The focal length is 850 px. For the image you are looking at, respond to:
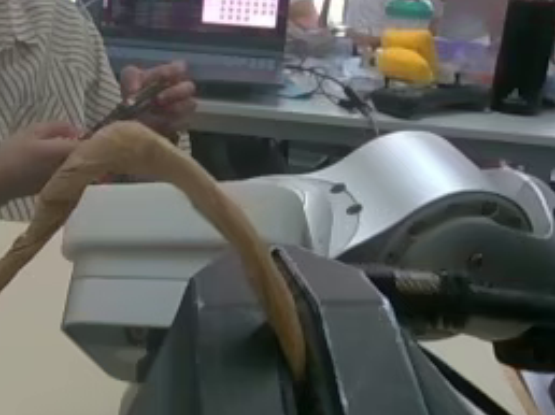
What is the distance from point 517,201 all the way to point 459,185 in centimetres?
2.7

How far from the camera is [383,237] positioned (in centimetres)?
25.4

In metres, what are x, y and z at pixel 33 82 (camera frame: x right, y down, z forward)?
(-0.297, -0.153, 1.017)

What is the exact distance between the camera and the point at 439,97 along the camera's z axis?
4.331 feet

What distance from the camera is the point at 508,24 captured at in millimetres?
1301

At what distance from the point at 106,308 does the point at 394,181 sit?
12.3cm

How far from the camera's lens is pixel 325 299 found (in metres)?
0.079

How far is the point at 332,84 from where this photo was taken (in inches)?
56.40

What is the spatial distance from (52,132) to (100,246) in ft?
2.591

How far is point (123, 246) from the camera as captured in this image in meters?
0.169

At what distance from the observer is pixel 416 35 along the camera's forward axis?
1448mm

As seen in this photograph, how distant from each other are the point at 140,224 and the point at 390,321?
9.7cm

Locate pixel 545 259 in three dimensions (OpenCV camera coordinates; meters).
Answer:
(0.084, 0.016, 0.285)

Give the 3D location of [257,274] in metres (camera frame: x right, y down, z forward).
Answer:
(-0.002, 0.006, 0.078)

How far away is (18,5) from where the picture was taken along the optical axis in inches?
39.61

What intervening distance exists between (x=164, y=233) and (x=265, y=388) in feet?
0.324

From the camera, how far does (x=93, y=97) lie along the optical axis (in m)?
1.105
